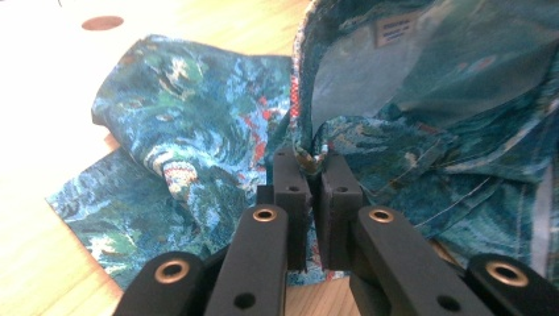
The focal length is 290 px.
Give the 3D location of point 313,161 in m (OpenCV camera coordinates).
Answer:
(0.011, 0.001, 0.094)

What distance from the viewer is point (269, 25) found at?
0.37 meters

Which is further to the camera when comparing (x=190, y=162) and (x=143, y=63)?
(x=143, y=63)

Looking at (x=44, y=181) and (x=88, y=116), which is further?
(x=88, y=116)

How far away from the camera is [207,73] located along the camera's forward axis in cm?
20.2

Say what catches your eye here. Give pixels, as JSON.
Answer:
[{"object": "label", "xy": [396, 30]}]

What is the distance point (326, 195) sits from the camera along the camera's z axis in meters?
0.08

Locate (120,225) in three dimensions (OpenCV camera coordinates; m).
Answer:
(-0.094, 0.040, 0.168)

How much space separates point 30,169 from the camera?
0.20 metres

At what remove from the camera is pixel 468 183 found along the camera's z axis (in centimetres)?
15.4

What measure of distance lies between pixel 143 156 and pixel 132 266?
0.06m

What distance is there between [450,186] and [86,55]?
35.5 cm

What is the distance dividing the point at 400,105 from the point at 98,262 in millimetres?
186

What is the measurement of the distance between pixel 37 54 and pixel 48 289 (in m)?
0.27

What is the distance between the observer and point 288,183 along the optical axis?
85 mm

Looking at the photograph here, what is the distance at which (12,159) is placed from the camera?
0.20 m

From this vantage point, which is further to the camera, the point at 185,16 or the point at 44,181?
the point at 185,16

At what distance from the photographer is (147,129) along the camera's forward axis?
177 millimetres
